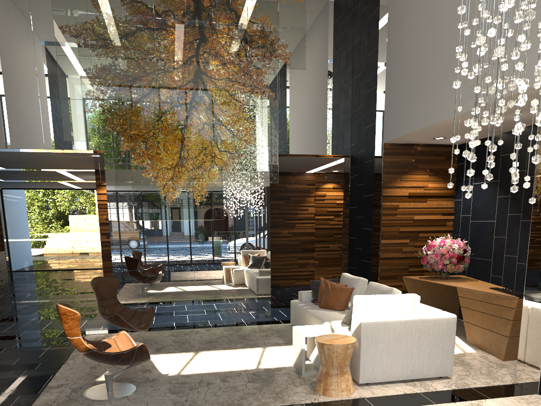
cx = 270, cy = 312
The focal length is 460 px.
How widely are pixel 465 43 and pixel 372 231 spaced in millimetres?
3102

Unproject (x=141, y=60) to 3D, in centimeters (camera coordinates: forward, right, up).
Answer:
(658, -186, 364)

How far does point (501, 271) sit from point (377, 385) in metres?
3.27

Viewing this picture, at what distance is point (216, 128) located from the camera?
6966 millimetres

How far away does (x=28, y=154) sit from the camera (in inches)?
308

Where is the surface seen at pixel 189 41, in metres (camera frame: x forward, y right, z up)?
(6.66, -1.18, 3.96)

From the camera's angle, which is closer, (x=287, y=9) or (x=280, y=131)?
(x=287, y=9)

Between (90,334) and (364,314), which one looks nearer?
(364,314)

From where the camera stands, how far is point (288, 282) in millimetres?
11637

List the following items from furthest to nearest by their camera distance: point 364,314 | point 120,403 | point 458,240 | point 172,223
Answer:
point 172,223
point 458,240
point 364,314
point 120,403

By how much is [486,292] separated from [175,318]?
4856 mm

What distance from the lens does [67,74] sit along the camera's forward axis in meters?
6.42

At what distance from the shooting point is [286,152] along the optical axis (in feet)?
26.7

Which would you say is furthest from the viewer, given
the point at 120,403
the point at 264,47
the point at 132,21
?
the point at 264,47

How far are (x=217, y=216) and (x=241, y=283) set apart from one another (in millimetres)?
1593

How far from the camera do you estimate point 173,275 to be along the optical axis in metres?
8.15

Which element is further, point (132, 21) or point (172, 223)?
point (172, 223)

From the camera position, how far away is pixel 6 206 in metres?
15.5

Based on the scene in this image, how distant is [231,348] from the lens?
19.4 ft

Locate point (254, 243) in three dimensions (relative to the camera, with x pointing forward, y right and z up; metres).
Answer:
(8.34, -0.30, 1.26)

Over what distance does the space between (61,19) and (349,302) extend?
5.55 meters

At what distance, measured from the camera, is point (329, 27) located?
7.91 m

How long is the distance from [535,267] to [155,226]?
5893mm
